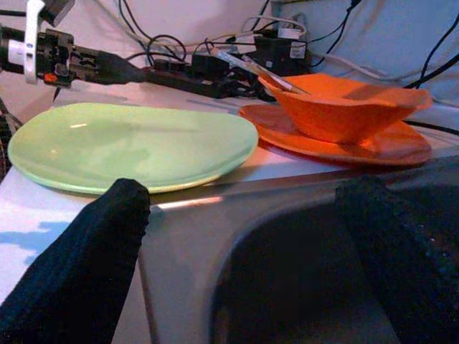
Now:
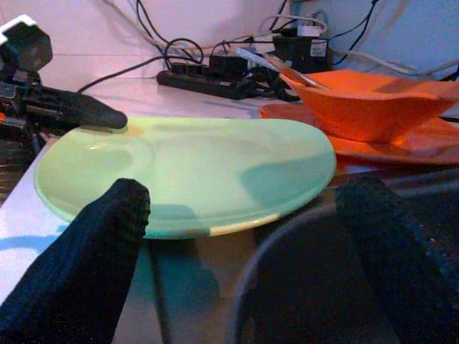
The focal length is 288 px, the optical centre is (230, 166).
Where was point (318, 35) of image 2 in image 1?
[297, 38]
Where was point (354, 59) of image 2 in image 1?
[331, 62]
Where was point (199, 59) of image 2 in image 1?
[182, 57]
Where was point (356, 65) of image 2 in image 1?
[332, 68]
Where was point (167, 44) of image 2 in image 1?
[150, 40]
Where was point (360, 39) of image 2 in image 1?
[336, 43]
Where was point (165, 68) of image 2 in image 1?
[147, 64]
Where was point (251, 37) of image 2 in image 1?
[233, 37]
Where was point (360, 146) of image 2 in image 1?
[330, 147]
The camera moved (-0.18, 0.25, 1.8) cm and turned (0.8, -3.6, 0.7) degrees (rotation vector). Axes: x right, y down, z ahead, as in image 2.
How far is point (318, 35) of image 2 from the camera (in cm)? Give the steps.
In image 1: (297, 38)
Lens distortion: small
Corrected for the turn = (297, 38) rotated by (-0.8, 3.6, -0.7) degrees = (314, 40)
Disparity in y = 40 - 35 = 5 px, too small to triangulate
Depth ~ 64.0 cm
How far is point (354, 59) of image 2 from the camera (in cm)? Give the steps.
In image 1: (331, 62)
Lens distortion: small
Corrected for the turn = (331, 62) rotated by (-0.8, 3.6, -0.7) degrees = (350, 63)
Disparity in x = 350 - 354 = -4 px, too small to triangulate
Depth ~ 60.7 cm
